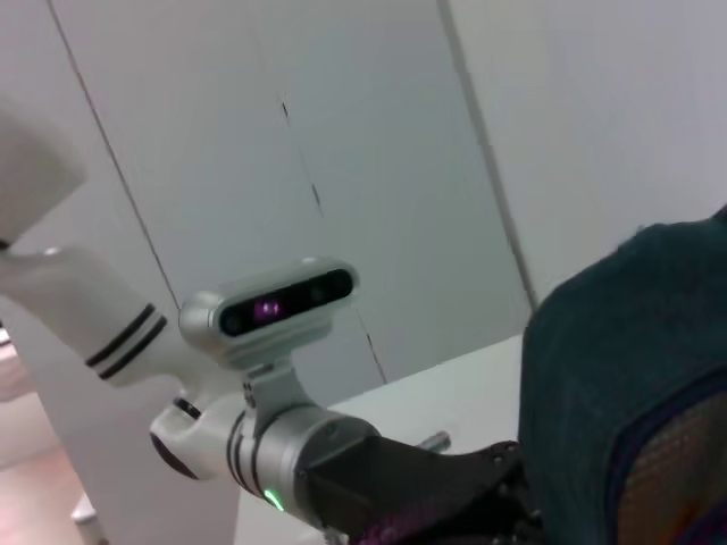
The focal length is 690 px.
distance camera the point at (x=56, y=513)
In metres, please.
Its depth is about 2.60 metres.
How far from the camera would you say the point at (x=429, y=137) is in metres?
The point at (x=429, y=137) sits about 1.24 metres away.
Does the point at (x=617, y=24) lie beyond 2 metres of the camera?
no
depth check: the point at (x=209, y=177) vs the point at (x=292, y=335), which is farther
That would be the point at (x=209, y=177).
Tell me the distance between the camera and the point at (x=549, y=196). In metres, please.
Maybe 1.08 metres.
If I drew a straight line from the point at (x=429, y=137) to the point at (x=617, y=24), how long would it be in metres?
Best guess: 0.52 metres.
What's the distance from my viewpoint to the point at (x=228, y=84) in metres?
Around 1.21 metres.
